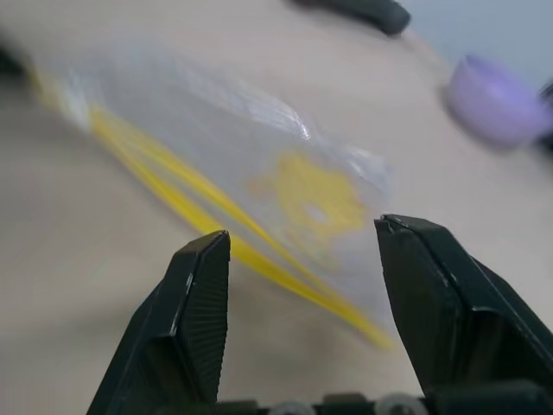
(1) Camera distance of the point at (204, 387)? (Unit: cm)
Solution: 6.8 cm
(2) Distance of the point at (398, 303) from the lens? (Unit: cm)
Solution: 8.4 cm
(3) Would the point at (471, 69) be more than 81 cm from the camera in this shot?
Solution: Nope
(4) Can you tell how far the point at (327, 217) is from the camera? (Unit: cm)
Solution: 20.6 cm
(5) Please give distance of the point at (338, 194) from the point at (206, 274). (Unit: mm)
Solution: 159 mm
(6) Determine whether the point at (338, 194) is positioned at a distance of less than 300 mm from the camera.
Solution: Yep
